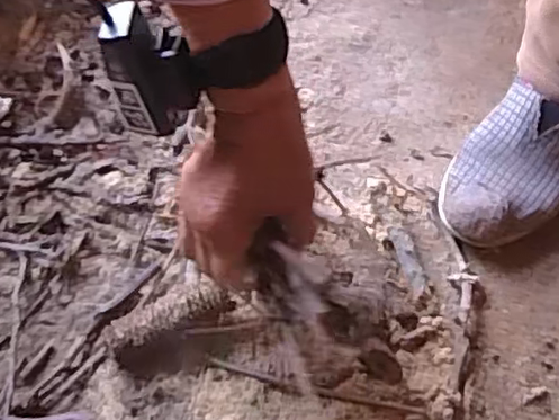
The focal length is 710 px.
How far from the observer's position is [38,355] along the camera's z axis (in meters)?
0.495

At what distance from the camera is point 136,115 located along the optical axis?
402 mm

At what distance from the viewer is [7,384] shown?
48.6 cm

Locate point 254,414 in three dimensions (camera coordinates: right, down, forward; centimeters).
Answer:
(-1.3, 12.7, 46.1)

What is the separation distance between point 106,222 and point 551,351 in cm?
32.9

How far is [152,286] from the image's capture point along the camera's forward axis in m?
0.509

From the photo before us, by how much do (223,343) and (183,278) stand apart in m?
0.059

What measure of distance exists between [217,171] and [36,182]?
19.9 centimetres

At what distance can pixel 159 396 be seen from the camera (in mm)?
467

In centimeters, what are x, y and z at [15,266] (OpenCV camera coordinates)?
(-17.5, 3.7, 52.4)

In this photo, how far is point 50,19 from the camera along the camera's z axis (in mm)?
639

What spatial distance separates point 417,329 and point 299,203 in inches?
5.27

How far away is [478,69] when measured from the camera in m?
0.602

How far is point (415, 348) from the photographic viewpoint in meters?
0.471

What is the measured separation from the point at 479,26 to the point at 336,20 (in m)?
0.133

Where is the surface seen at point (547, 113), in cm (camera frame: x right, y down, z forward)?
(20.1, -7.2, 50.2)

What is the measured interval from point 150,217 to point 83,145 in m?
0.080

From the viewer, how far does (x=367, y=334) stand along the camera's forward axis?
0.465 m
